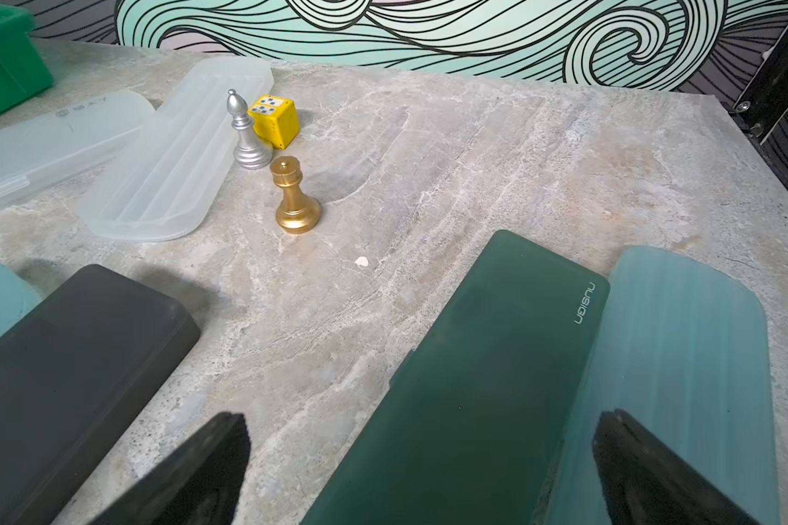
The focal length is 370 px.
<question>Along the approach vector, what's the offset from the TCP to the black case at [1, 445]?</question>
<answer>3.0 cm</answer>
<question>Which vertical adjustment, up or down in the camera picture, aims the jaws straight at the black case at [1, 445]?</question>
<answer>Down</answer>
